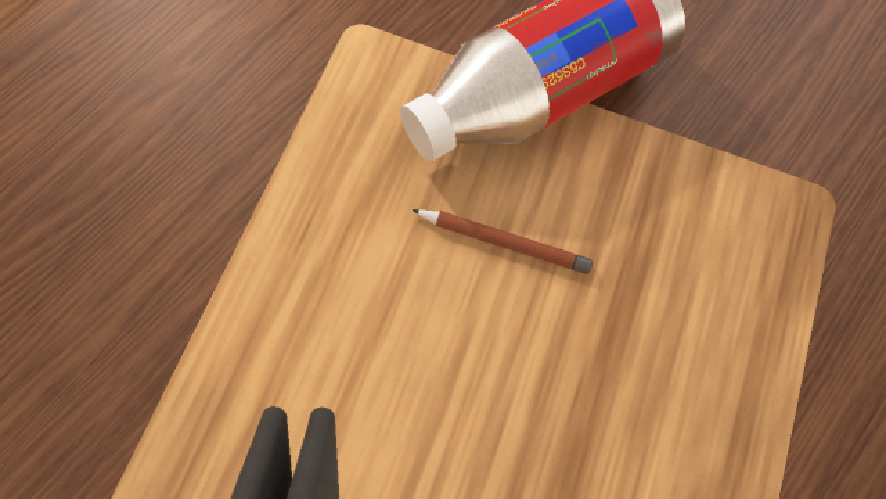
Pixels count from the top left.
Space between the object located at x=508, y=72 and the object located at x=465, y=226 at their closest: 24 millimeters
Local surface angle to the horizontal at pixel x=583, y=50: 30°
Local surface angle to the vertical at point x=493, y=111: 38°
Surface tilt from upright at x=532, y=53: 81°
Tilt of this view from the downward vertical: 21°
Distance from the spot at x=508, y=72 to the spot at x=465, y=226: 77 millimeters
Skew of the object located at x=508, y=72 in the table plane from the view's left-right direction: 33°
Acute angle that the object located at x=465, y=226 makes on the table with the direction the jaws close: 17°
